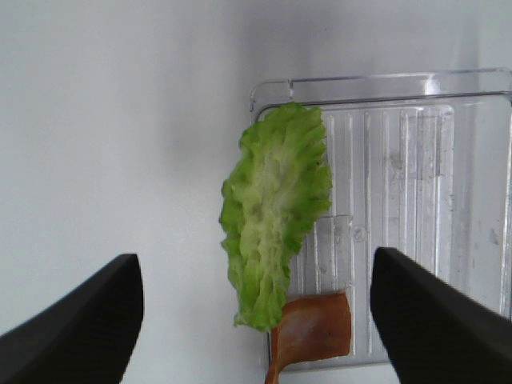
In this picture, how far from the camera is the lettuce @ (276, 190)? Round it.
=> 20 cm
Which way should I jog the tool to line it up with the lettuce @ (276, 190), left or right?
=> Right
